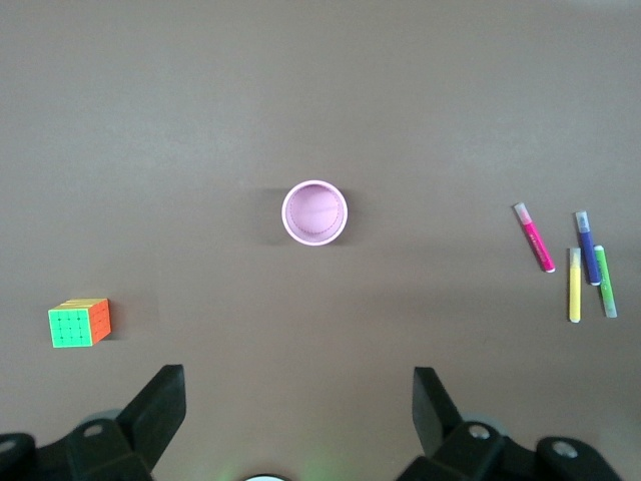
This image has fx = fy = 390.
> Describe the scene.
A plain grey surface holds a round pink container near the middle, a colourful puzzle cube on the left and four markers on the right. Two black gripper fingers reach in from the bottom edge, with part of a round, pale object between them.
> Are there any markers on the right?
Yes, there are.
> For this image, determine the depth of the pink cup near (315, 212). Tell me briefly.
62.5 cm.
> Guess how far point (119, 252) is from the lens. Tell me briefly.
It's 63.2 cm away.
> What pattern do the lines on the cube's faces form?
Grid
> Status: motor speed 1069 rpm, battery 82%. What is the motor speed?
The motor speed is 1069 rpm.
